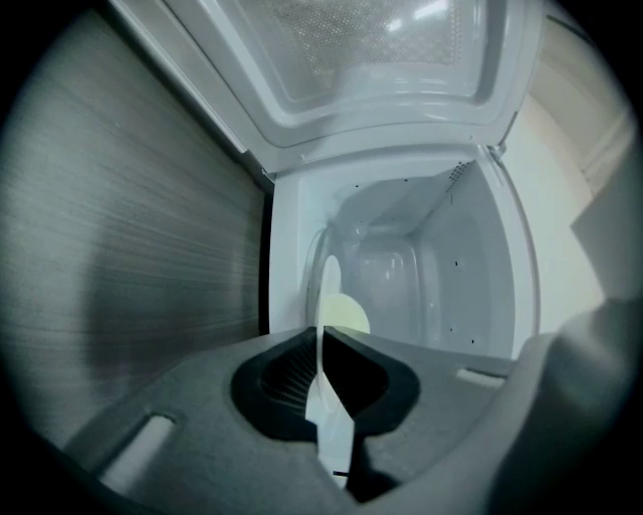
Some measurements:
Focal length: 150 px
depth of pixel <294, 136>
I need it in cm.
Approx. 10.7 cm.
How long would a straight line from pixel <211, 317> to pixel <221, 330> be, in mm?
Approx. 15 mm.
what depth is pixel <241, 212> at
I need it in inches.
Approx. 5.2 in.
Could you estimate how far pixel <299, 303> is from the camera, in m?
Approx. 0.130 m.
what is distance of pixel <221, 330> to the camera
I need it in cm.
Approx. 10.0 cm.
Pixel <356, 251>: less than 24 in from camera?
Yes.
